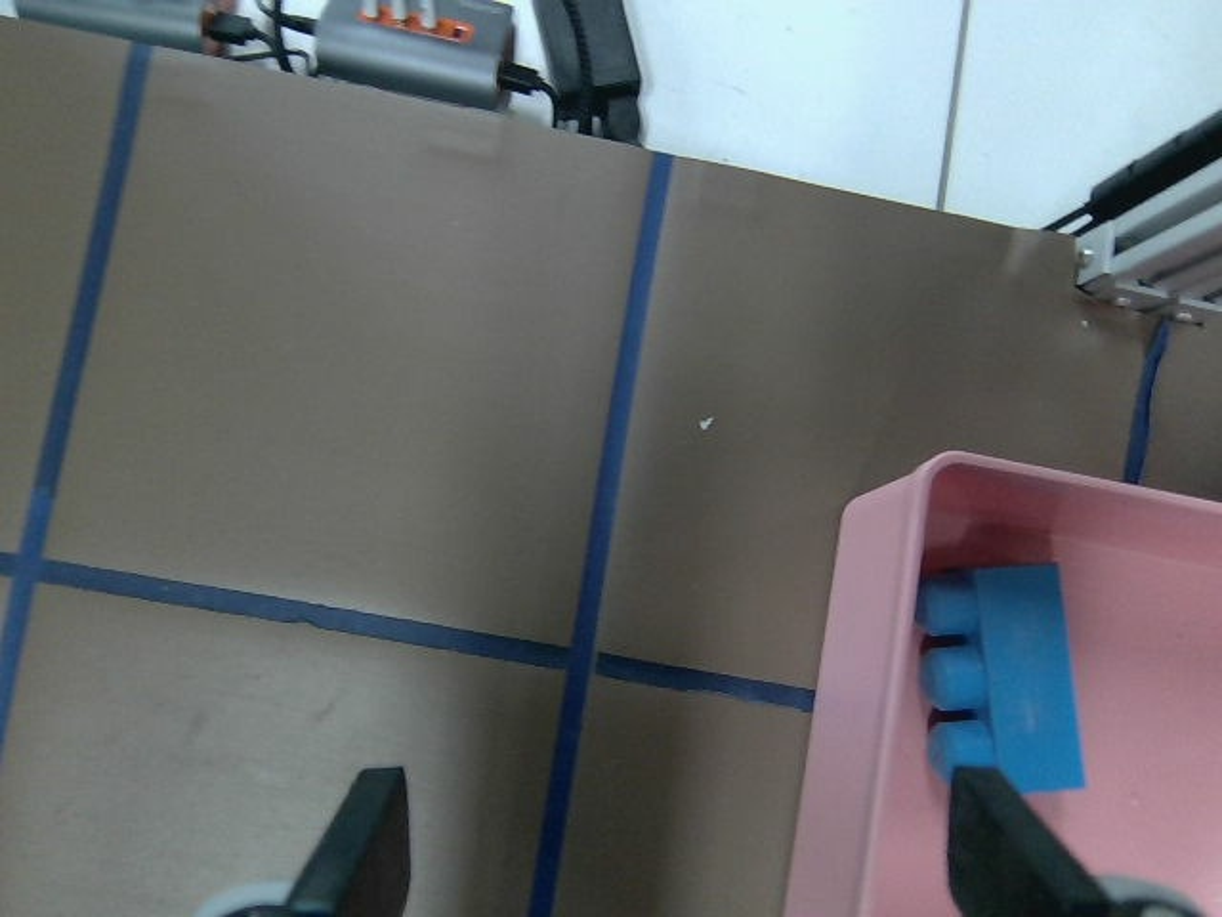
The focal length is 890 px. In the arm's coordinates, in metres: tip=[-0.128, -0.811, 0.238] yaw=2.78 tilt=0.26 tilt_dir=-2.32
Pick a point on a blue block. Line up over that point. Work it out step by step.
Blue block: pixel (1012, 667)
Where the gripper would land: (597, 658)
Gap right in the image ≈ 0.173 m
Gap up in the image ≈ -0.004 m
Image right, in the arm's axes = (cos(yaw), sin(yaw)) = (cos(2.78), sin(2.78)) = (-0.935, 0.354)
Image up, in the arm's axes = (-sin(yaw), cos(yaw)) = (-0.354, -0.935)
Move = gap right × image right + gap up × image up = 0.173 × (-0.935, 0.354) + (-0.004) × (-0.354, -0.935) = (-0.160, 0.065) m
Target = tip + move = (-0.128, -0.811) + (-0.160, 0.065) = (-0.288, -0.746) m
Length of the move = √((-0.160)² + 0.065²) = 0.173 m
Lined up already (within 0.02 m)? 0.173 ≥ 0.02, so no
